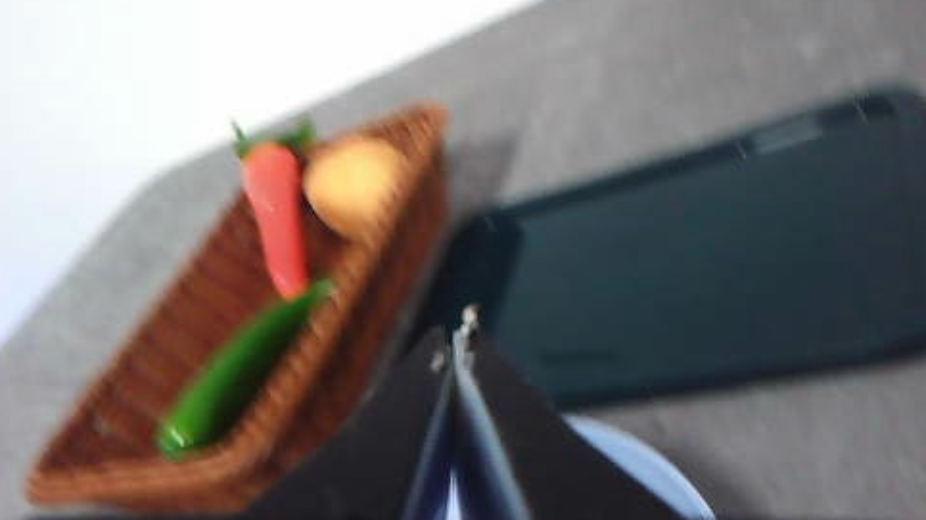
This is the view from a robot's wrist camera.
Q1. Is the pepper at (242,367) on the left or right of the gripper as seen in the photo? Answer in JSON.
A1. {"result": "left"}

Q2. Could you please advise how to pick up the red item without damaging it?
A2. Grip it gently around its middle

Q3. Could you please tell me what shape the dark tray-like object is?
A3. Rectangular with rounded corners

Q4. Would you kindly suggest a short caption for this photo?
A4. Basket of colorful produce beside a dark tray

